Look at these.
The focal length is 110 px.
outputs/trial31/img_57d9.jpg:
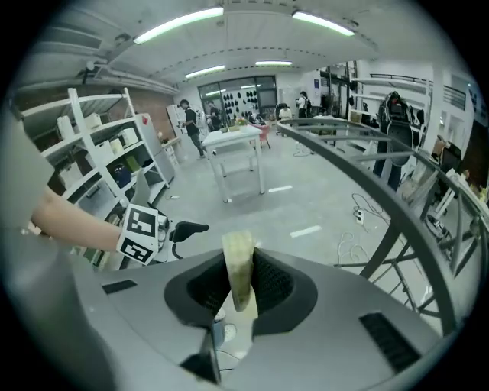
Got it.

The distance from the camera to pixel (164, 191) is 2.00 metres.
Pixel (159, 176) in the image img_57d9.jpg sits 1.93 metres from the camera.
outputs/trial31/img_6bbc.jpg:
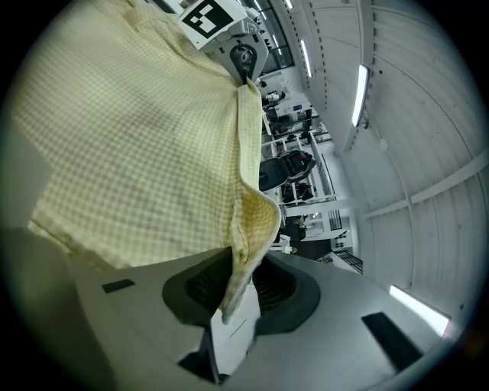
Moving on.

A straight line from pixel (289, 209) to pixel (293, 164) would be 2.07 metres long.
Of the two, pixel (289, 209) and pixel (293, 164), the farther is pixel (289, 209).
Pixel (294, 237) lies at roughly 2.76 metres from the camera.
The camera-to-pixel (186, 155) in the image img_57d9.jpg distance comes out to 3.48 metres.
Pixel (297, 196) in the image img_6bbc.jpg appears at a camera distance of 2.58 metres.
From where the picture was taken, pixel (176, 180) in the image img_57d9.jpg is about 2.30 metres away.
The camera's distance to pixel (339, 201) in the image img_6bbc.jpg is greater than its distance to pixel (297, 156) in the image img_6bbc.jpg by 1.24 metres.
